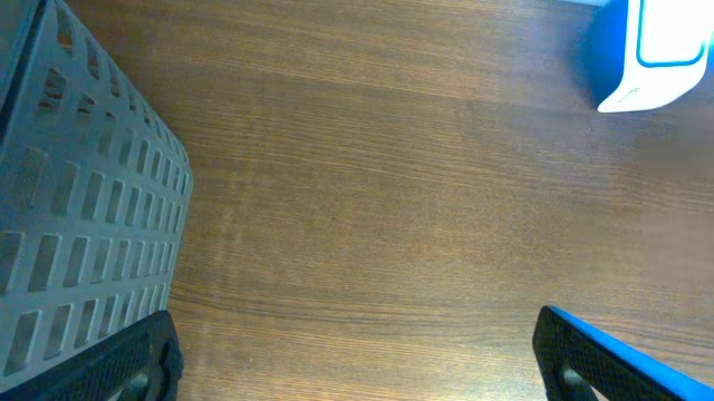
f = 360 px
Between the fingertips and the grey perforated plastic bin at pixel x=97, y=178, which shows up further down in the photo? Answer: the fingertips
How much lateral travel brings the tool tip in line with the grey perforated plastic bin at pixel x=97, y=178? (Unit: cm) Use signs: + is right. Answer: -15.4
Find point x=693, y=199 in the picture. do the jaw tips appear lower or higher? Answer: lower
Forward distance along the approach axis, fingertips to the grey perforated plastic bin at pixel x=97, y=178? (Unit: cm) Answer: 12.5
